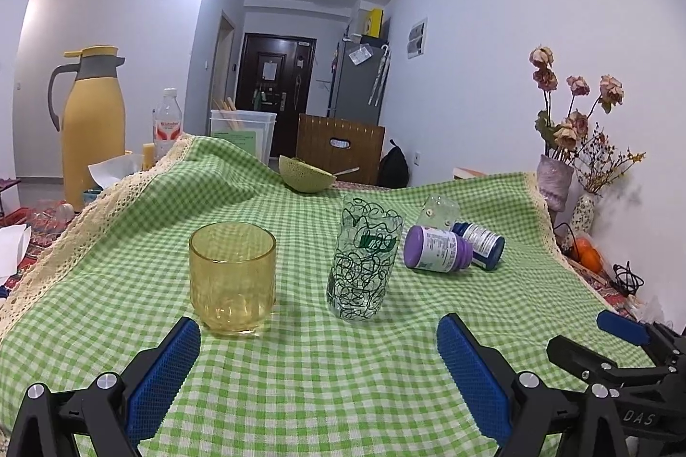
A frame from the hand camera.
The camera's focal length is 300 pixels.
Suppose the image is rotated so its left edge becomes the top edge. Would the yellow thermos jug be below or above the yellow cup?
Options: below | above
=> above
If a robot asked for the item further right, in the camera's view, chose wrongly, which did it take, the yellow cup or the yellow thermos jug?
Options: the yellow thermos jug | the yellow cup
=> the yellow thermos jug
